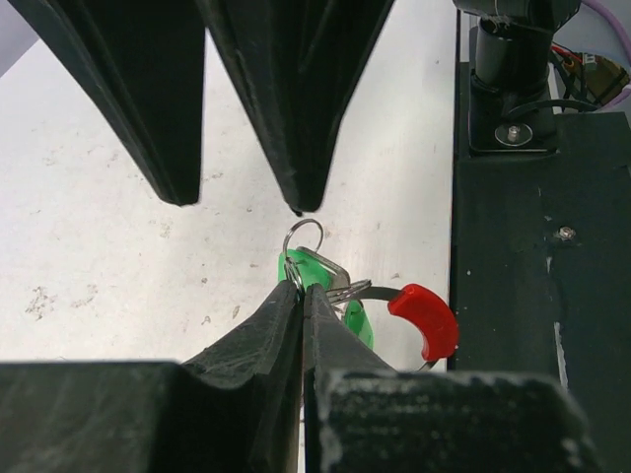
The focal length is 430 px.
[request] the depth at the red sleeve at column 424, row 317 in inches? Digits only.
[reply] 7.2
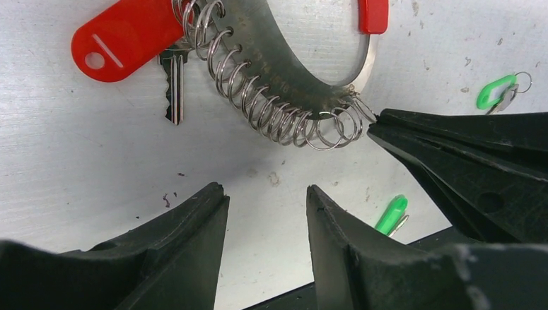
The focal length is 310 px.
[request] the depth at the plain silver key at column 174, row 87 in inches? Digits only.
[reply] 5.3
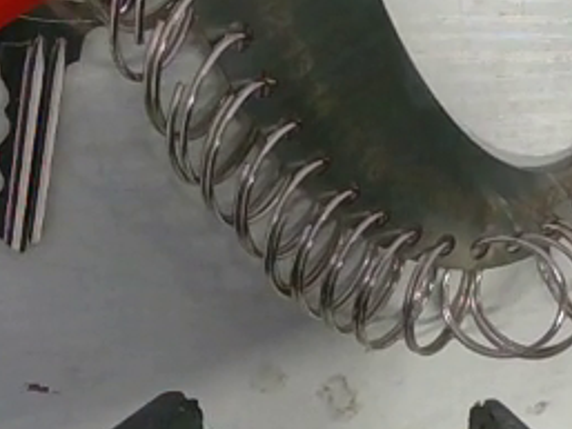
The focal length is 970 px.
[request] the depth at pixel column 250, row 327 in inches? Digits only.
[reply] 6.5
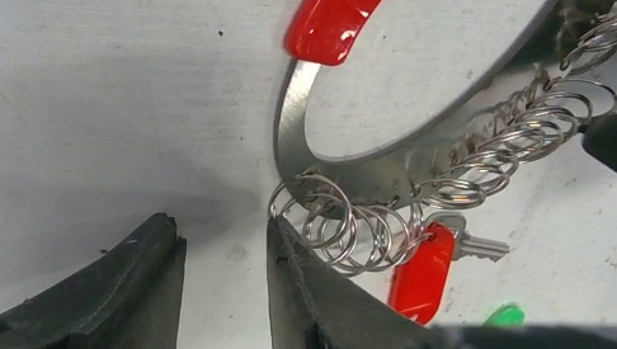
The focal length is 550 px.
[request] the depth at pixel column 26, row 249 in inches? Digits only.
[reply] 5.1
